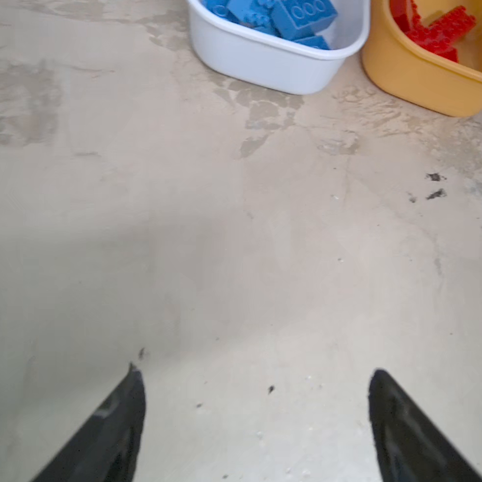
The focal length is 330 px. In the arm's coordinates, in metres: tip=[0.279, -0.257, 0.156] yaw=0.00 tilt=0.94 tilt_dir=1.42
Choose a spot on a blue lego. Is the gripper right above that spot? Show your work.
Blue lego: at (302, 14)
Where the gripper would land: (209, 377)
Error right in the image: about 0.068 m
Error up in the image: about 0.286 m
Image right, in the arm's axes = (cos(yaw), sin(yaw)) = (cos(0.00), sin(0.00)) = (1.000, 0.000)
Image up, in the arm's axes = (-sin(yaw), cos(yaw)) = (0.000, 1.000)
Move = error right * image right + error up * image up = 0.068 * (1.000, 0.000) + 0.286 * (0.000, 1.000) = (0.068, 0.286) m
New position = tip + move = (0.279, -0.257) + (0.068, 0.286) = (0.347, 0.029) m
Distance to move = sqrt(0.068^2 + 0.286^2) = 0.294 m
Lined up (within 0.02 m)? 0.294 >= 0.02, so no
